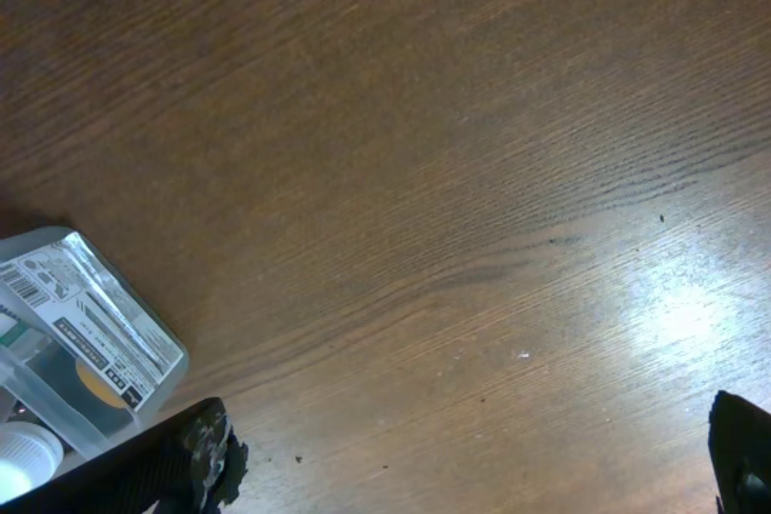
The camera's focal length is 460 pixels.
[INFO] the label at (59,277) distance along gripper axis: 13.0cm.
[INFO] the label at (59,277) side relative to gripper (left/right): Left.
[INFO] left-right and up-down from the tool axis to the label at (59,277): Left: 19.7cm, then down: 3.4cm.
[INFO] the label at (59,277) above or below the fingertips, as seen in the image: Above.
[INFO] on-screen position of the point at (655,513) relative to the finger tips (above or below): Below.
